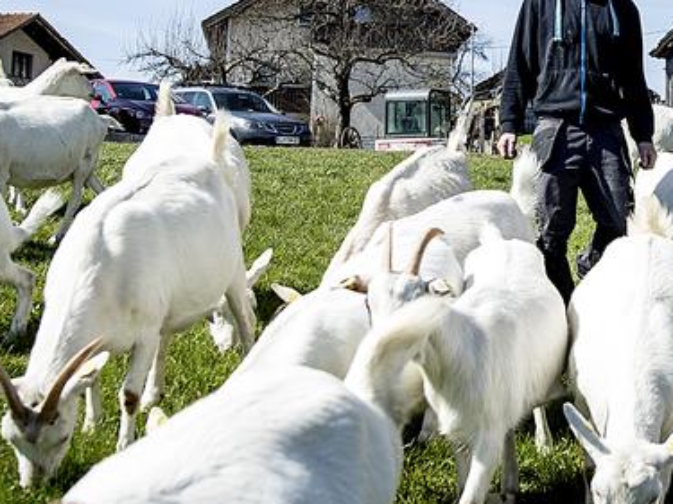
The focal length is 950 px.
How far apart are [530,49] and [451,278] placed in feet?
5.71

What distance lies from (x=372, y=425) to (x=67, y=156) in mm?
9841

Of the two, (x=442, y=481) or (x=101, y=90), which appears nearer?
(x=442, y=481)

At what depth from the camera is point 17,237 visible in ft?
27.3

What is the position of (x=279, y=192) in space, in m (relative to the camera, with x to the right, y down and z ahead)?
(-0.72, -0.84, 13.60)

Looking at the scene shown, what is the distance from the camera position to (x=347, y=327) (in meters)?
4.73

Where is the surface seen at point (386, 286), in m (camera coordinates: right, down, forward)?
(0.25, 0.16, 4.60)

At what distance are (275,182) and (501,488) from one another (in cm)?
965

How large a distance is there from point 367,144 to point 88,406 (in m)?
35.9

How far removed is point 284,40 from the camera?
44.3 metres

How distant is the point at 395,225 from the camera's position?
6604 millimetres

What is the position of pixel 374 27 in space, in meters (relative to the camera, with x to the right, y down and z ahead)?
(1.56, -9.01, 38.25)

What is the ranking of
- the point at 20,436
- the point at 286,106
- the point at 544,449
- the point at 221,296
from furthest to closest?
the point at 286,106, the point at 221,296, the point at 544,449, the point at 20,436

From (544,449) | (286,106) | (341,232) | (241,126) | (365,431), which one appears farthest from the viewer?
(286,106)

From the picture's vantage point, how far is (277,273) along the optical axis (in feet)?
32.3

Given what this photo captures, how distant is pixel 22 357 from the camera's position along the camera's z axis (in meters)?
7.48

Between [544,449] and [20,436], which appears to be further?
[544,449]

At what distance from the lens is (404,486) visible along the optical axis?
5295 millimetres

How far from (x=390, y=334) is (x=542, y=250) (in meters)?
3.24

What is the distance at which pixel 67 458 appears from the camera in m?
5.51

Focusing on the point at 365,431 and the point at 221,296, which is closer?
the point at 365,431

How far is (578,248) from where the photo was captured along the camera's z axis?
1185 cm

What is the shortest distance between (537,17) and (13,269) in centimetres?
457
